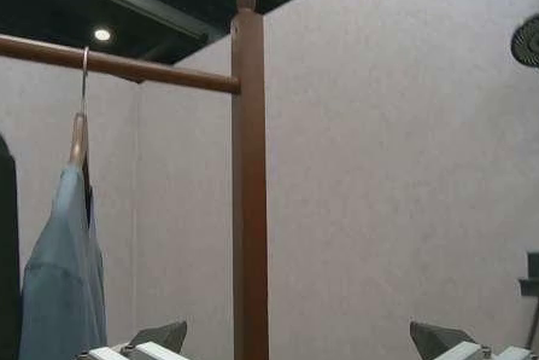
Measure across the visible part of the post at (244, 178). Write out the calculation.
Physical size ≈ 4.4 cm
Endpoints: (232, 178), (265, 178)
Size in the image = 265 − 232 = 33 px
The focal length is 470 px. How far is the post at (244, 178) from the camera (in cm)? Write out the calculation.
Depth = focal length × physical size / size in the image = 470 × 4.4 / 33 = 62.7 cm
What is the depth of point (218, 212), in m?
1.982
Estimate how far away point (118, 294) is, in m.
2.349
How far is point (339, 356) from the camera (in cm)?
148.8
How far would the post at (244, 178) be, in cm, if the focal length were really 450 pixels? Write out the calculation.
Depth = focal length × physical size / size in the image = 450 × 4.4 / 33 = 60.0 cm
